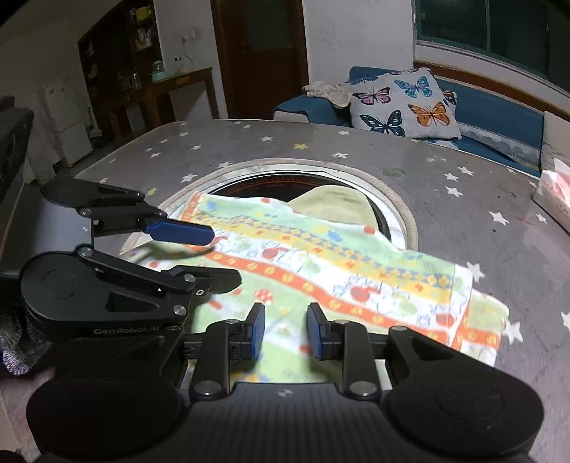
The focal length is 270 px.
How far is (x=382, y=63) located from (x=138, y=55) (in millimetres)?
2763

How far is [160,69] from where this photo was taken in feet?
6.672

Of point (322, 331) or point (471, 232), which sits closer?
point (322, 331)

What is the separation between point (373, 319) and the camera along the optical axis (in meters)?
0.163

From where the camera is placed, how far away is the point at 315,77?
1692 millimetres

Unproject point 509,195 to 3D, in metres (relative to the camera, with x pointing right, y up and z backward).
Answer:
(0.334, 0.076, -0.282)

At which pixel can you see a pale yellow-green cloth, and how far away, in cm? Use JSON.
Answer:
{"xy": [335, 203], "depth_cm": 27.5}

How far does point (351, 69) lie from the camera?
1.464 metres

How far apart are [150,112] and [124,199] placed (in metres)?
2.066

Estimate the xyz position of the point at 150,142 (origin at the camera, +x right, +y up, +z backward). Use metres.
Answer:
(-0.341, 0.265, -0.575)

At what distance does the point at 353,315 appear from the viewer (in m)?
0.166

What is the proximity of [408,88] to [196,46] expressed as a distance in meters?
1.965

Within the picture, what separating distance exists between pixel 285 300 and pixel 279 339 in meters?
0.029

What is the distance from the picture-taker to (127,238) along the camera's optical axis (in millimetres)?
278

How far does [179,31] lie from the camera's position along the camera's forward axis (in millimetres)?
1804

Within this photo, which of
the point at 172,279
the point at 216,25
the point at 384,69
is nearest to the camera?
the point at 172,279

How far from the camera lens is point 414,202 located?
0.915 feet

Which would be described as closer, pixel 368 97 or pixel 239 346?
pixel 239 346
